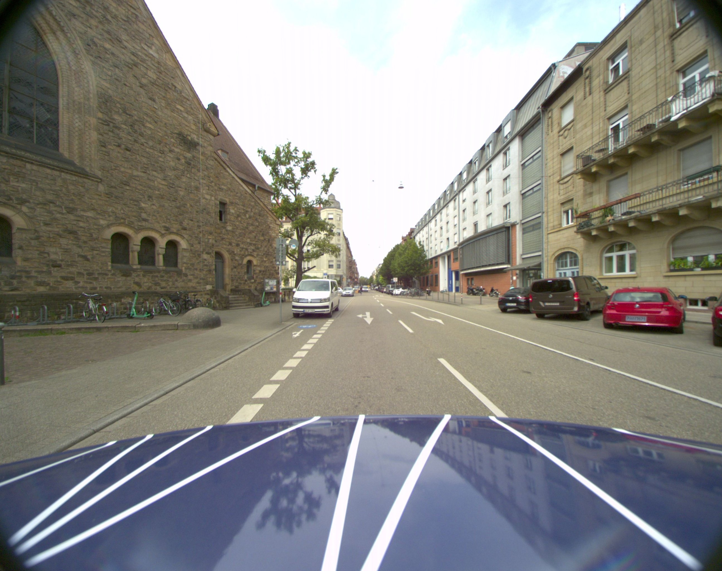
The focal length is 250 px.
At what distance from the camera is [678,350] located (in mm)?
6587

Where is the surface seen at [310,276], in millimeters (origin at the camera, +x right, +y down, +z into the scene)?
(-11462, -2559, 55755)

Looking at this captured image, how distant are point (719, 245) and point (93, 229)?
25.5m

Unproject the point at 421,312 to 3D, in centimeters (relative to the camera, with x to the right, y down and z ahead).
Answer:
(378, 152, 1616)

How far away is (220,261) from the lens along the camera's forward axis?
1690cm

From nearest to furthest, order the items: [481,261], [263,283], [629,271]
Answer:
[629,271]
[263,283]
[481,261]

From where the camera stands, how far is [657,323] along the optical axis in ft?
24.8

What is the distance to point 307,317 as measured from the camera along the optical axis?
13499 millimetres

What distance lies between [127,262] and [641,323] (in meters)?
20.0

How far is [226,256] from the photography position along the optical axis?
55.9 feet

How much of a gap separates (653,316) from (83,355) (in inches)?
604

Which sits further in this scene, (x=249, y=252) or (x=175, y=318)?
(x=249, y=252)

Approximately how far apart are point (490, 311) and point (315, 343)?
44.2 ft

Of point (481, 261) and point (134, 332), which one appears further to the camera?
point (481, 261)

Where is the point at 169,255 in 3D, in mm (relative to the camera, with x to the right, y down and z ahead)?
(-10127, -1715, 13317)

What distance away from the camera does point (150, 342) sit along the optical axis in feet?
24.0

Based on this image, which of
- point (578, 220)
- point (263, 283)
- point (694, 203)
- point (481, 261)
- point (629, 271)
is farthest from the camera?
point (481, 261)

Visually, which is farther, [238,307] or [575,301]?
[238,307]

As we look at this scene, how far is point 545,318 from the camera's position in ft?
37.6

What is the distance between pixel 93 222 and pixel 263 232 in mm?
10237

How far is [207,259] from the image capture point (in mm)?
14778

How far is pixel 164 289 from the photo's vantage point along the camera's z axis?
1273 cm

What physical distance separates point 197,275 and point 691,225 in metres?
23.8
